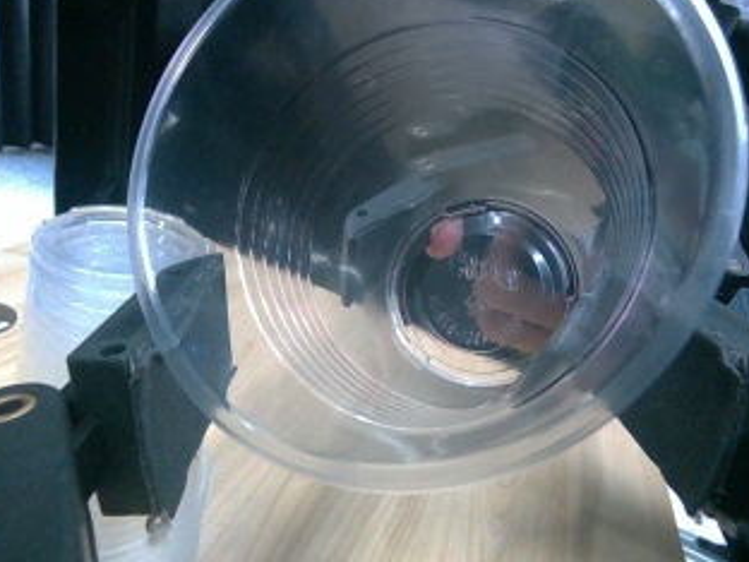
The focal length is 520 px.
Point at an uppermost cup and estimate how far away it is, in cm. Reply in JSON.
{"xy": [452, 152], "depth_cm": 12.4}
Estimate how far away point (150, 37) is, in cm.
126.5
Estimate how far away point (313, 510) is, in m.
0.306
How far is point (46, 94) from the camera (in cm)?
213.6
